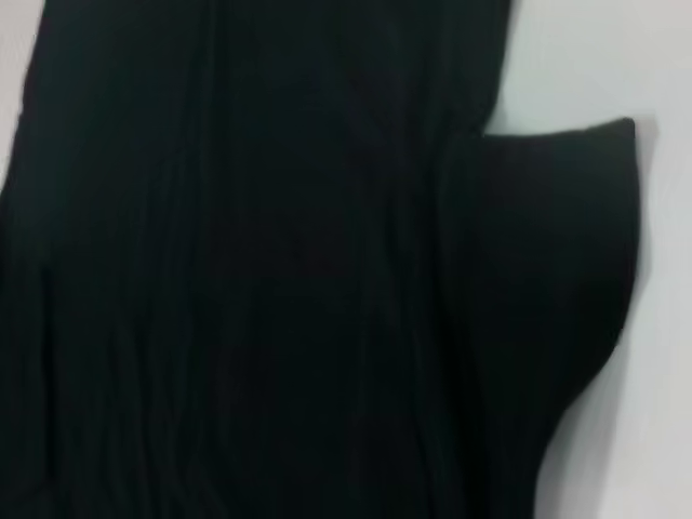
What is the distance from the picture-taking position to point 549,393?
25.7cm

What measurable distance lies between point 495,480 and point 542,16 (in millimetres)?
209

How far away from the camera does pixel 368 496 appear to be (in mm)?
291

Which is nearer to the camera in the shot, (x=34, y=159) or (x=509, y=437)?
(x=509, y=437)

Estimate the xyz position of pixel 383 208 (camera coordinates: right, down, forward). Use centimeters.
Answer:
(1.5, -2.7, 32.9)

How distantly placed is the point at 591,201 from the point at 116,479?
0.317 m

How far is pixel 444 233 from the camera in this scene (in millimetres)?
305

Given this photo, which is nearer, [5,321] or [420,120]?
[420,120]

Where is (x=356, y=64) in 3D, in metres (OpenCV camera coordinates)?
(0.002, -0.111, 0.371)

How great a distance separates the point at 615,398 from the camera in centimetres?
24.3

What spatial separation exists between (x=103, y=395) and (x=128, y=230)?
0.116 m

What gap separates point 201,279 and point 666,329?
0.264 meters

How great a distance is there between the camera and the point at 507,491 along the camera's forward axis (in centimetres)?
25.7

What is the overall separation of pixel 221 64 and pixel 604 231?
299 mm

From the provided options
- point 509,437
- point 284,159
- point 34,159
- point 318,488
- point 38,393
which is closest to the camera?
point 509,437

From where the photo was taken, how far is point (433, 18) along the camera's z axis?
0.342m

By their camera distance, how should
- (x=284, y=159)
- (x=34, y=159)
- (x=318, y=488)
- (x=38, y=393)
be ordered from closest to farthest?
(x=318, y=488) → (x=284, y=159) → (x=38, y=393) → (x=34, y=159)

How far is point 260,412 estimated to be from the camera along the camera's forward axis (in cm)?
34.3

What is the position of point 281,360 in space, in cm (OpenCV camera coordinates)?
(-3.8, 5.2, 34.5)

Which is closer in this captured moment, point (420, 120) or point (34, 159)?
point (420, 120)

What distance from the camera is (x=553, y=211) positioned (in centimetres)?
27.7

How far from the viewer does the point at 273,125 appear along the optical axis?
402mm

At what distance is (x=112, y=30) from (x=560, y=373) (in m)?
0.492
